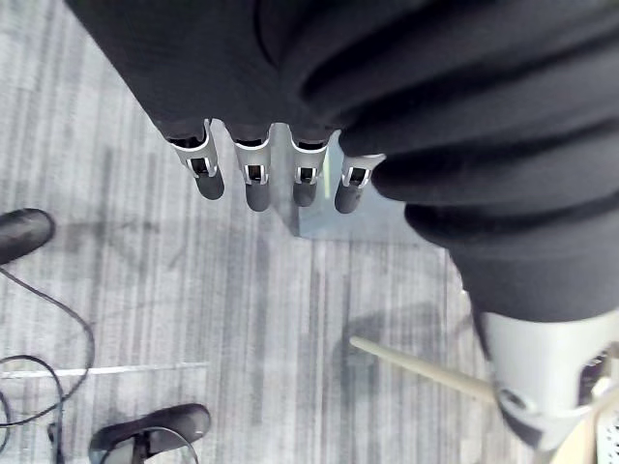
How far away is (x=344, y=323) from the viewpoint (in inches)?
27.65

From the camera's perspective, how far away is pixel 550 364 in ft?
0.300

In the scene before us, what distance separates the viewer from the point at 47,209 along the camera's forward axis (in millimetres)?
484

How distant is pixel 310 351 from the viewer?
66.2 centimetres

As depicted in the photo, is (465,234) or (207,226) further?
(207,226)

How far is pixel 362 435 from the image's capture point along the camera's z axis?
0.697 m

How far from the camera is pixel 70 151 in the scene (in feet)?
1.646

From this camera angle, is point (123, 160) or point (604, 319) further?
point (123, 160)

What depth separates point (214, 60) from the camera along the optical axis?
0.206ft

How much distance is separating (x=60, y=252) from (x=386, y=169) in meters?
0.611

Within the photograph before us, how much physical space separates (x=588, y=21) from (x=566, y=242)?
41 millimetres

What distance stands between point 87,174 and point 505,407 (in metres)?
0.644

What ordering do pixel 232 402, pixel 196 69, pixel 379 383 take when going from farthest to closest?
pixel 379 383 > pixel 232 402 > pixel 196 69

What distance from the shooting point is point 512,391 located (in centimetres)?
10.6

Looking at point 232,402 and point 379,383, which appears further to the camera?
point 379,383

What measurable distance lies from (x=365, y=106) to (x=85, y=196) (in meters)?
0.610

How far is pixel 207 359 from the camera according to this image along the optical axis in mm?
573

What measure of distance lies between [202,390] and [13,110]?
22.91 inches

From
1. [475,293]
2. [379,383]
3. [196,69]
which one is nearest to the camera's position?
[196,69]

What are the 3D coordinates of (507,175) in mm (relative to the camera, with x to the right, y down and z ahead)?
(37, -12, 57)

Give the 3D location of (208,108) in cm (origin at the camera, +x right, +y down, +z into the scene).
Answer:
(-3.1, -3.7, 8.3)

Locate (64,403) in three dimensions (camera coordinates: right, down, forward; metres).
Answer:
(-0.419, 0.271, 0.477)

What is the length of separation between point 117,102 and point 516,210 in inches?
26.37
